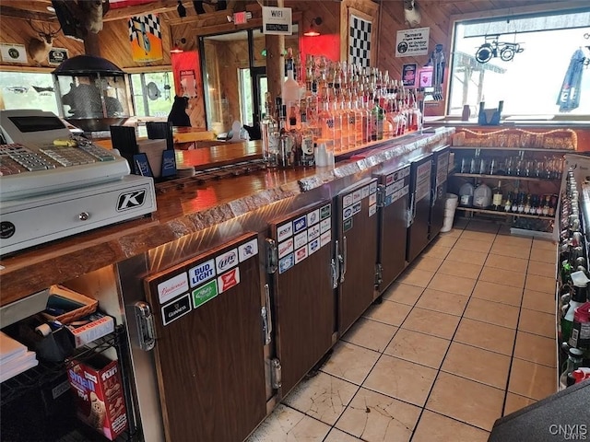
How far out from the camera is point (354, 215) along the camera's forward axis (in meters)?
2.30

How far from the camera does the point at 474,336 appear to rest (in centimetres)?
261

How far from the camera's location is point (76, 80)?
3238 mm

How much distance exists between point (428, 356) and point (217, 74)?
25.0 ft

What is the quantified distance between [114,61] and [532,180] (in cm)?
943

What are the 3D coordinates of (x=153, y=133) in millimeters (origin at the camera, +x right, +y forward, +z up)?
(-581, 1654, 358)

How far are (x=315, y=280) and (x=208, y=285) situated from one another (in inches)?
29.6

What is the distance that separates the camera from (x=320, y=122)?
8.32ft

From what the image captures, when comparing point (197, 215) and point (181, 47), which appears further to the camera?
point (181, 47)

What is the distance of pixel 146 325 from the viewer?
1195mm

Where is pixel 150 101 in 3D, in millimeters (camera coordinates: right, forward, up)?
(-3427, 9562, 2836)

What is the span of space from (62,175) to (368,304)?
84.0 inches

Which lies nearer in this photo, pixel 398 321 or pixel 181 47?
pixel 398 321

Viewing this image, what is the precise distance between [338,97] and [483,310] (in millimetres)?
1839

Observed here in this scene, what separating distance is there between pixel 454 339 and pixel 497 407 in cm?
60

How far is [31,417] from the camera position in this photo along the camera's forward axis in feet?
4.00

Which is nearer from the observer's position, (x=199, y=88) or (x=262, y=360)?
(x=262, y=360)

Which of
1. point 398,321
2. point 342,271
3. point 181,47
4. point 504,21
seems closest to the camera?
point 342,271

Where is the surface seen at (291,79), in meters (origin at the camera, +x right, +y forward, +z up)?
(-0.02, 2.28, 0.80)

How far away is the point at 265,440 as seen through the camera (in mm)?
1839

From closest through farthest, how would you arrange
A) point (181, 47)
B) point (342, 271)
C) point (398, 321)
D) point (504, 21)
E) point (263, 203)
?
point (263, 203) < point (342, 271) < point (398, 321) < point (504, 21) < point (181, 47)

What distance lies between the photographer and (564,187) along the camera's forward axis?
3.66 meters

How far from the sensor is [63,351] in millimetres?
1049
